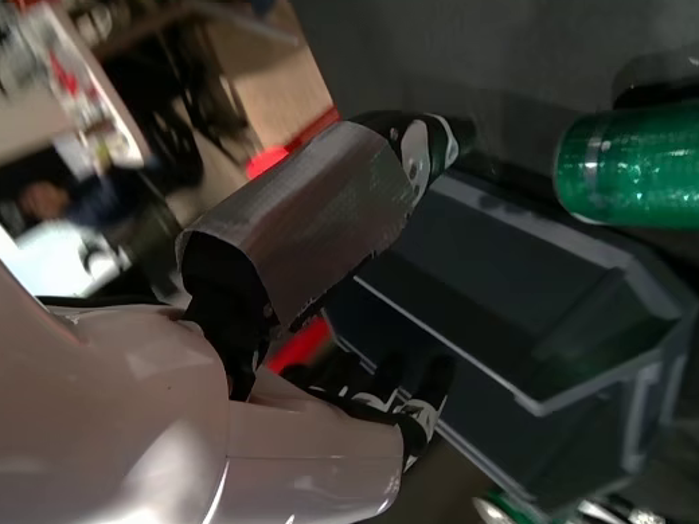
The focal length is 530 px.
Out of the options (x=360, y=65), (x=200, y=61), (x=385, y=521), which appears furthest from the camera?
(x=200, y=61)

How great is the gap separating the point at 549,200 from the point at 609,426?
0.15 m

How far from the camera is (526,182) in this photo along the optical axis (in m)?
0.33

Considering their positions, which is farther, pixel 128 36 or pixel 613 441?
pixel 128 36

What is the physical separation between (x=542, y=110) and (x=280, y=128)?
210.1cm

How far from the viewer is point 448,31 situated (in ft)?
0.97

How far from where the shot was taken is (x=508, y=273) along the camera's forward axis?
29.7 centimetres

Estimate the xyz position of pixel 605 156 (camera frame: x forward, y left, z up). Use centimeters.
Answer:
(21.7, -10.6, 4.4)

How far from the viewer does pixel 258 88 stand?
2.18m

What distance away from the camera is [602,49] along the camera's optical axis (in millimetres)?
232

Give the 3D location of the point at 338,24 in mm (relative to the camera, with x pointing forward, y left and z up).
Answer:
(372, 8, 171)

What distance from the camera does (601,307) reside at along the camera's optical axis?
0.27m

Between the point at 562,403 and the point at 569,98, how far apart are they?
0.488ft

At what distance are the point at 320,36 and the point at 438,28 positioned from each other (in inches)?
5.09

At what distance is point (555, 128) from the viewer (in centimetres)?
28.3

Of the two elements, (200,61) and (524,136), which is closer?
(524,136)

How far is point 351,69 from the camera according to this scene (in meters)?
0.40

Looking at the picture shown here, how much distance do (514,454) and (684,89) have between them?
9.51 inches

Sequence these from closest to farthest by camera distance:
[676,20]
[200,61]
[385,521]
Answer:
1. [676,20]
2. [385,521]
3. [200,61]

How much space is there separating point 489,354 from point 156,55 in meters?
3.06

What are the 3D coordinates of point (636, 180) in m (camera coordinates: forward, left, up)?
(0.209, -0.114, 0.032)

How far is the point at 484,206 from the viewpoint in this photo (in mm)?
338
